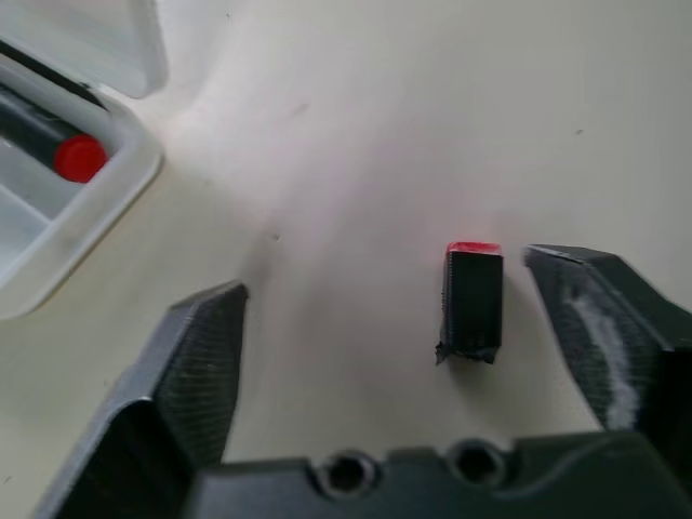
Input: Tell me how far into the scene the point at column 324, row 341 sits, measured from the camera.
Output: Its depth is about 12.5 centimetres.
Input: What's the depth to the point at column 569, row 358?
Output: That's 8.5 centimetres.
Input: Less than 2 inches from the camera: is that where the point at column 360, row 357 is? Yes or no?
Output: no
